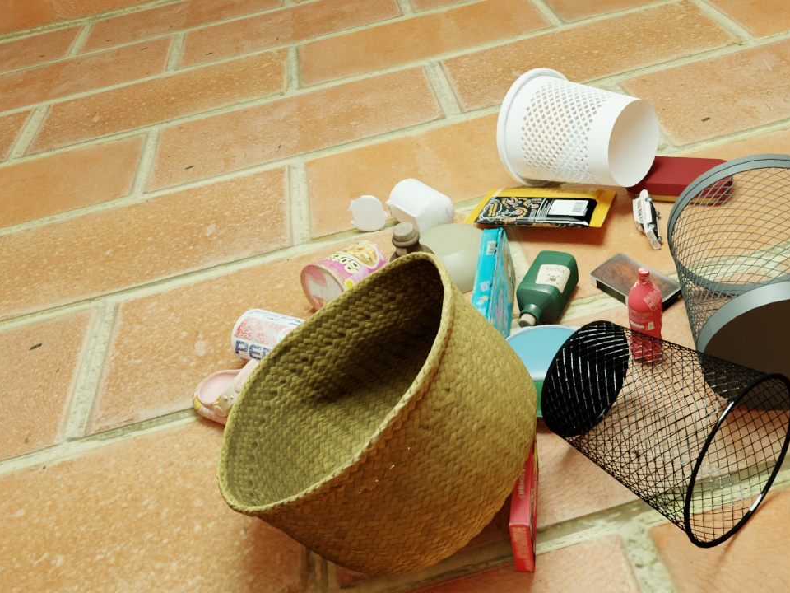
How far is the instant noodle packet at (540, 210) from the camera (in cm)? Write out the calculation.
Edge pixels: (472, 210), (609, 209)
Real size ≈ 22.4 cm
Size in the image = √((609 − 472)² + (210 − 209)²) = 137 px
Focal length ≈ 760 px
Distance = focal length × real size / size in the image = 760 × 22.4 / 137 = 124.3 cm
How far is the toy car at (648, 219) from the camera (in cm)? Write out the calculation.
Edge pixels: (642, 190), (655, 250)
Real size ≈ 9.6 cm
Size in the image = √((655 − 642)² + (250 − 190)²) = 61 px
Distance = focal length × real size / size in the image = 760 × 9.6 / 61 = 119.6 cm
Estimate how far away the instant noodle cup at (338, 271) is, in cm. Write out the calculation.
Edge pixels: (304, 293), (376, 244)
Real size ≈ 13.2 cm
Size in the image = √((376 − 304)² + (293 − 244)²) = 87 px
Distance = focal length × real size / size in the image = 760 × 13.2 / 87 = 115.3 cm
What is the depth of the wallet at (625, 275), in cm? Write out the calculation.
Edge pixels: (598, 266), (672, 303)
Real size ≈ 11.8 cm
Size in the image = √((672 − 598)² + (303 − 266)²) = 83 px
Distance = focal length × real size / size in the image = 760 × 11.8 / 83 = 108.0 cm
